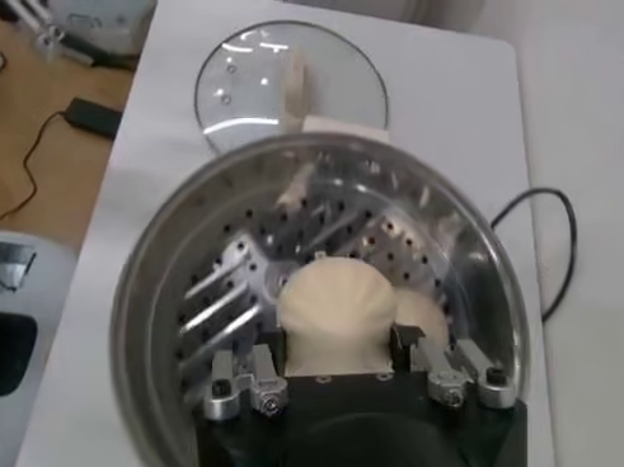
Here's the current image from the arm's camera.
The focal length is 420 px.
[INFO] camera-to-spot at pixel (549, 270) distance: 54.6 centimeters
[INFO] more distant: the spot at pixel (254, 300) or the spot at pixel (540, 339): the spot at pixel (540, 339)
[INFO] Euclidean distance the spot at pixel (549, 270) to the spot at pixel (38, 309): 102.1 centimeters
[INFO] straight-line distance the spot at pixel (61, 232) to the spot at pixel (540, 339): 128.4 centimeters
[INFO] camera depth of the spot at pixel (38, 309): 94.4 centimeters
[INFO] farther one between the spot at pixel (595, 355) and the spot at pixel (45, 168): the spot at pixel (45, 168)
